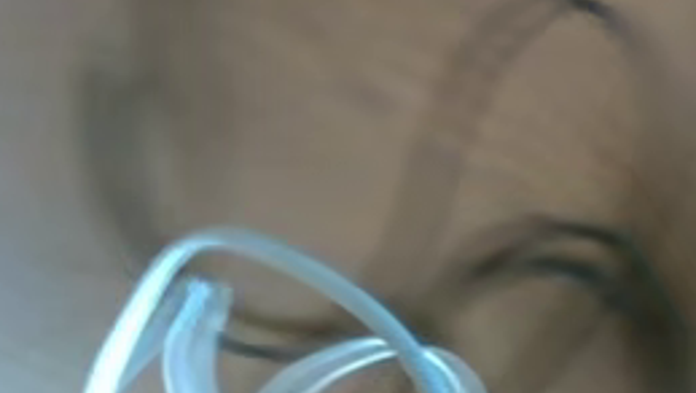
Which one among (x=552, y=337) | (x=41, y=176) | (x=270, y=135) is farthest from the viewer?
(x=552, y=337)

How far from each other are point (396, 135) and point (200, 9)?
0.09m

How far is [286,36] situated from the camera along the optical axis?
0.34 m

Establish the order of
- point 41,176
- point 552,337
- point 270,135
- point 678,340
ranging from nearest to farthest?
1. point 41,176
2. point 270,135
3. point 552,337
4. point 678,340

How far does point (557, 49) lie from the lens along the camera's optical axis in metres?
0.38

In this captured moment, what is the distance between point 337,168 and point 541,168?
97 mm

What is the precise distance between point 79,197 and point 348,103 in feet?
0.34

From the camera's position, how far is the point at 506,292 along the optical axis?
38.3 centimetres

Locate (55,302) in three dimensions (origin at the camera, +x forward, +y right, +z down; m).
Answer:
(0.311, -0.099, 0.037)

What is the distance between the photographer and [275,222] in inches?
13.36

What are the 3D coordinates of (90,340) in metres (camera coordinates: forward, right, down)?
(0.316, -0.089, 0.051)

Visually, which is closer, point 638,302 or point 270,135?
point 270,135

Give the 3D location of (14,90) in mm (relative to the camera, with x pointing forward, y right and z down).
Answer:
(302, -105, -33)

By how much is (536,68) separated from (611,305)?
12.0 centimetres

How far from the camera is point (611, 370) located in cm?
41.2

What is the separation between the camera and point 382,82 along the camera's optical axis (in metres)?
0.35

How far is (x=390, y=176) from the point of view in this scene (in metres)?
0.36

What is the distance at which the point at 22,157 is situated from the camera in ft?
1.00

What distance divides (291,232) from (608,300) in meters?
0.16

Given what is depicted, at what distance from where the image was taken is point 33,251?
30.8 centimetres

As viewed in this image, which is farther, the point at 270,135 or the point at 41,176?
the point at 270,135

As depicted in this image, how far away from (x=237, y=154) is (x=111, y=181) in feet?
0.15

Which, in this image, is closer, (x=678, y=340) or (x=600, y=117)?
(x=600, y=117)
